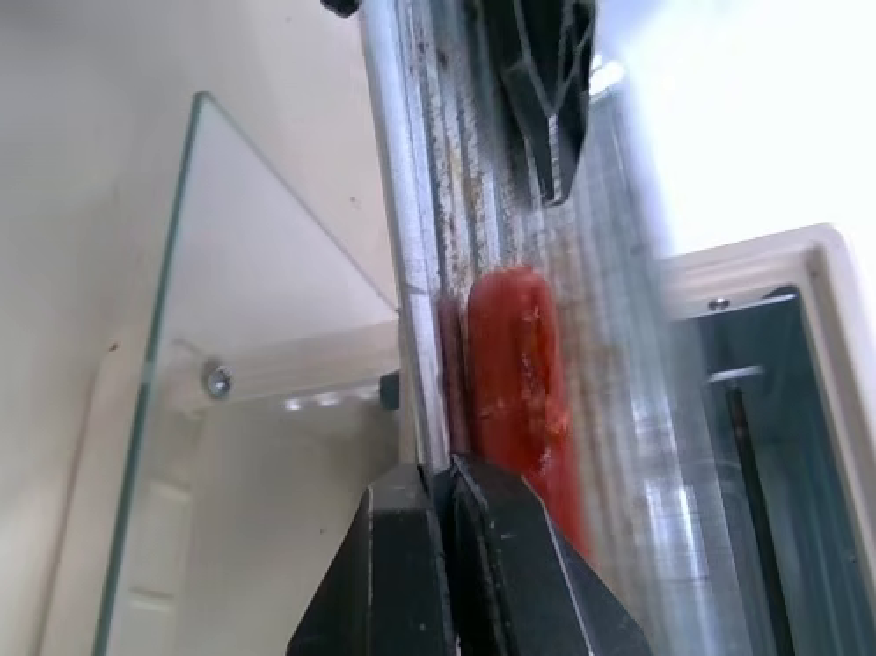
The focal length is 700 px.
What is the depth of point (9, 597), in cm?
17.2
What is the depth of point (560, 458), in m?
0.106
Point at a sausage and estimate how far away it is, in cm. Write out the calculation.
Position in the image: (518, 370)
Endpoints: (472, 420), (568, 408)
Span in the image = √((568 - 472)² + (420 - 408)²) = 97 px
Actual span ≈ 1.5 cm
Distance = focal length × actual span / span in the image = 700 × 1.5 / 97 = 10.8 cm
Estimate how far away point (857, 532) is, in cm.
19.6
